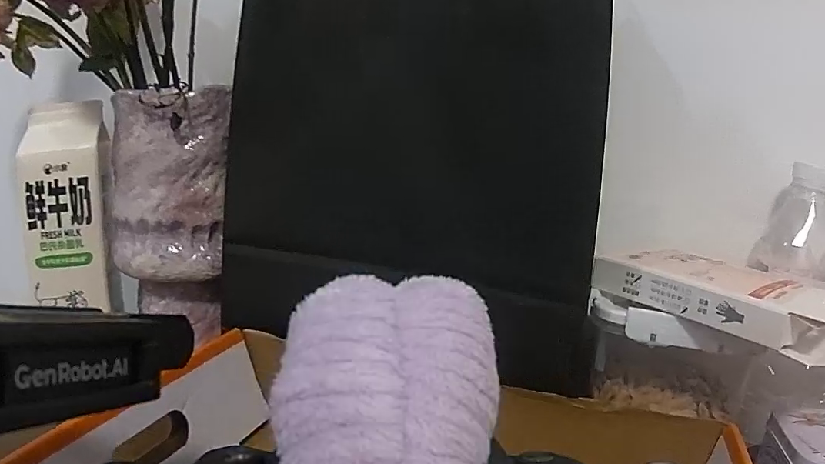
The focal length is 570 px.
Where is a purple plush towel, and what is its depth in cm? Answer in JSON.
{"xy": [386, 391], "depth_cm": 9.5}
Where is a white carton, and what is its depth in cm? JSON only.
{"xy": [65, 144], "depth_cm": 38.9}
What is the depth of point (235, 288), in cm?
39.9
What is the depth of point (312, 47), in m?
0.339
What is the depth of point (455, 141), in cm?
31.7
